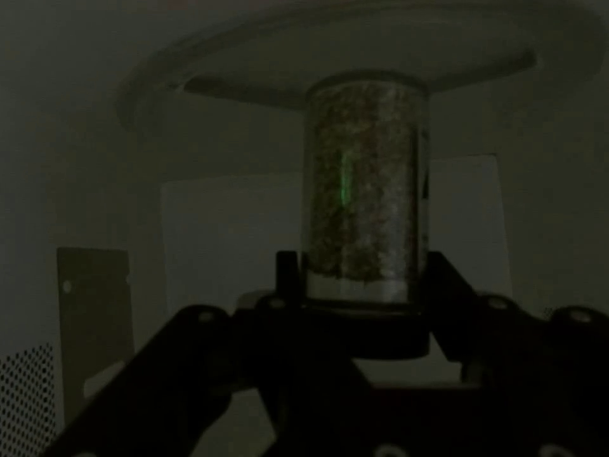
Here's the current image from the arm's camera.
**Would the small bottle at pixel x=366, y=171 be farther from the viewpoint than the point at x=465, y=75?**
Nope.

**What is the distance between the small bottle at pixel x=366, y=171 and the turntable at pixel x=370, y=37, measured point to point?**
Taking depth into account, the small bottle at pixel x=366, y=171 and the turntable at pixel x=370, y=37 are 86 millimetres apart.

**What's farther from the viewpoint: the turntable at pixel x=370, y=37 or the point at x=458, y=107?**
In this photo, of the turntable at pixel x=370, y=37 and the point at x=458, y=107, the more distant one is the point at x=458, y=107.

**How far do you reckon the point at x=52, y=170 is from the point at x=405, y=220?**
Going straight from the point at x=52, y=170 to the point at x=405, y=220 covers 208 millimetres.

